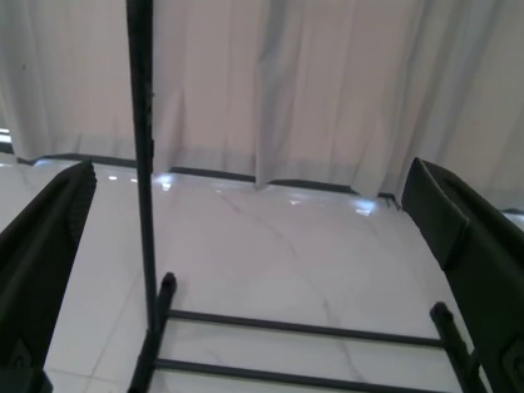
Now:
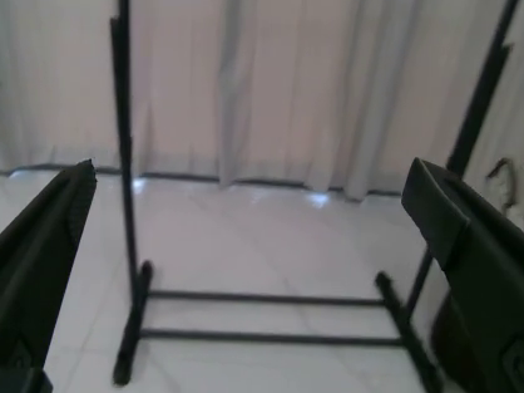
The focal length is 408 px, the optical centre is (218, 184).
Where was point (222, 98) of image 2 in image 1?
[263, 89]
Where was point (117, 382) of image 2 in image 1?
out of view
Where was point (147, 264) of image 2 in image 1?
[169, 277]
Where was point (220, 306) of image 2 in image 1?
[248, 335]
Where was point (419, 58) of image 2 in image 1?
[501, 49]
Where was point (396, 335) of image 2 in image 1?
[458, 391]
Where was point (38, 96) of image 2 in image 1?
[63, 80]
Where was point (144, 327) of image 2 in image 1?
[161, 356]
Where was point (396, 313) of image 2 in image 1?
[459, 360]
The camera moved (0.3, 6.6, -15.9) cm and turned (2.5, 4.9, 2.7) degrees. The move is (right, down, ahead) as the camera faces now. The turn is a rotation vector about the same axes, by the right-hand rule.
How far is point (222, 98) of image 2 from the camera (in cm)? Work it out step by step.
In image 1: (263, 89)
Lens distortion: small
With the camera's turn undone = (263, 89) rotated by (-2.5, -4.9, -2.7) degrees = (224, 107)
Disparity in y = 107 - 98 = 9 px, too small to triangulate
Depth by eye: about 160.0 cm
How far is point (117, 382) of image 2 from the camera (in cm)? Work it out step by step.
In image 1: out of view, so can't triangulate
Depth by eye: about 89.0 cm
